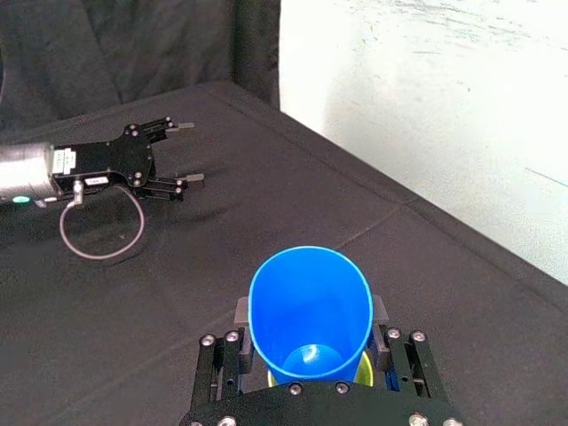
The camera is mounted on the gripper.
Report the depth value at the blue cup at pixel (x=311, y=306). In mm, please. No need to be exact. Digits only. 198
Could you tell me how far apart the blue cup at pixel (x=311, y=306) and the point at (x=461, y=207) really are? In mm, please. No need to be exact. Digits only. 660
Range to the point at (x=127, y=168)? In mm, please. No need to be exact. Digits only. 365
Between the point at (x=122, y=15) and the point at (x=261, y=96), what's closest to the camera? point at (x=122, y=15)
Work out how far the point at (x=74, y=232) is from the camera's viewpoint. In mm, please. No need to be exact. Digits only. 449
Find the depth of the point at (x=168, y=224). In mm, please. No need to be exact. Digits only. 454
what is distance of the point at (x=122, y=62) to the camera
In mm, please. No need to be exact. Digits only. 697
